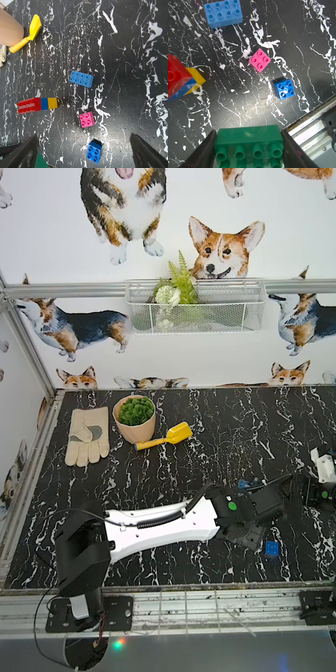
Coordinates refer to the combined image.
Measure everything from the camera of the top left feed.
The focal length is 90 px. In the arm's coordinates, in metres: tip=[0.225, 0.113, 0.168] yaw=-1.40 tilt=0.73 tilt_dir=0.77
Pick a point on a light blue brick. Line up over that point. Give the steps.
Light blue brick: pixel (81, 78)
Going straight down, the gripper lands at: (114, 114)
Error right in the image ≈ -0.084 m
Error up in the image ≈ 0.086 m
Image right, in the arm's axes = (cos(yaw), sin(yaw)) = (cos(-1.40), sin(-1.40)) = (0.170, -0.985)
Image up, in the arm's axes = (-sin(yaw), cos(yaw)) = (0.985, 0.170)
Move = error right × image right + error up × image up = -0.084 × (0.170, -0.985) + 0.086 × (0.985, 0.170) = (0.070, 0.097) m
Target = tip + move = (0.225, 0.113) + (0.070, 0.097) = (0.295, 0.210) m
Distance to move = √(0.070² + 0.097²) = 0.120 m
Lined up before moving (within 0.02 m)? 0.120 ≥ 0.02, so no
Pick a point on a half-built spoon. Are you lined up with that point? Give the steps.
Half-built spoon: pixel (39, 104)
Going straight down, the gripper lands at: (114, 114)
Error right in the image ≈ -0.170 m
Error up in the image ≈ 0.019 m
Image right, in the arm's axes = (cos(yaw), sin(yaw)) = (cos(-1.40), sin(-1.40)) = (0.170, -0.985)
Image up, in the arm's axes = (-sin(yaw), cos(yaw)) = (0.985, 0.170)
Move = error right × image right + error up × image up = -0.170 × (0.170, -0.985) + 0.019 × (0.985, 0.170) = (-0.010, 0.171) m
Target = tip + move = (0.225, 0.113) + (-0.010, 0.171) = (0.215, 0.284) m
Distance to move = √((-0.010)² + 0.171²) = 0.171 m
Lined up (within 0.02 m)? 0.171 ≥ 0.02, so no
